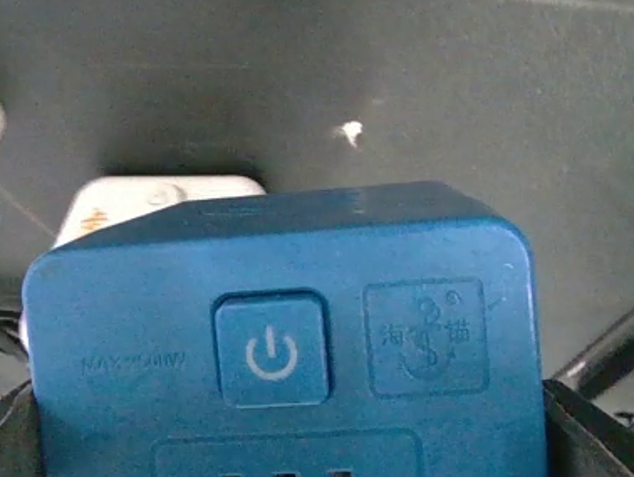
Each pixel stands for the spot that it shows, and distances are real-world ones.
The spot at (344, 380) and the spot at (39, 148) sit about 0.148 m from each other.
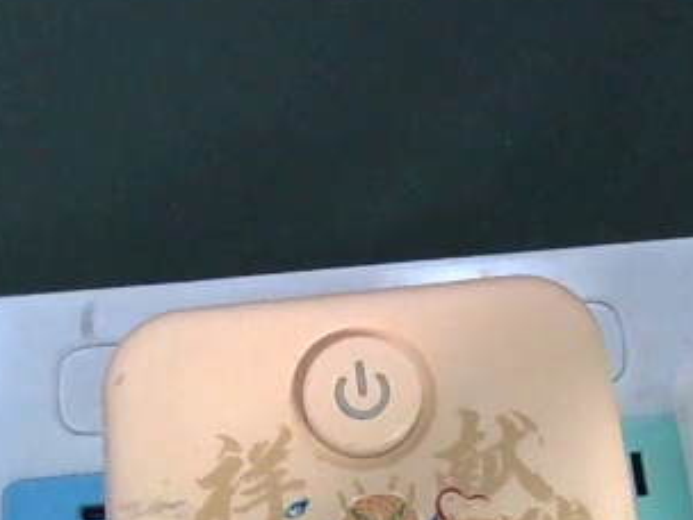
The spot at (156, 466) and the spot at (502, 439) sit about 0.036 m from each other.
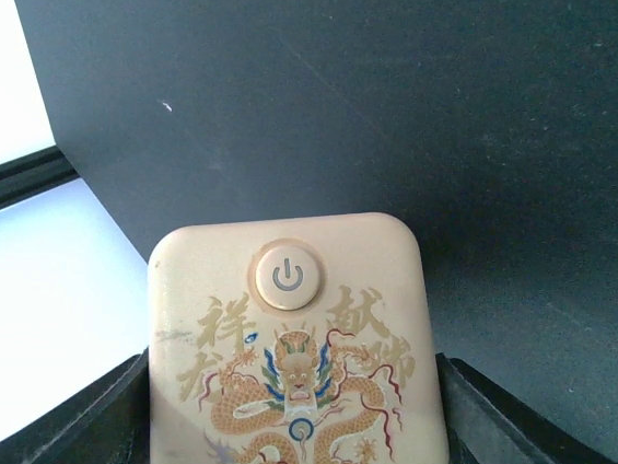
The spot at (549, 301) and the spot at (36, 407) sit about 0.367 m from each other.
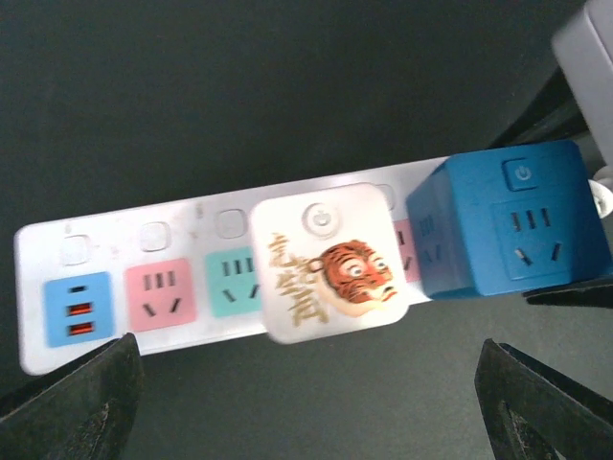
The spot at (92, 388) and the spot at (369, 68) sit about 0.249 m from each other.
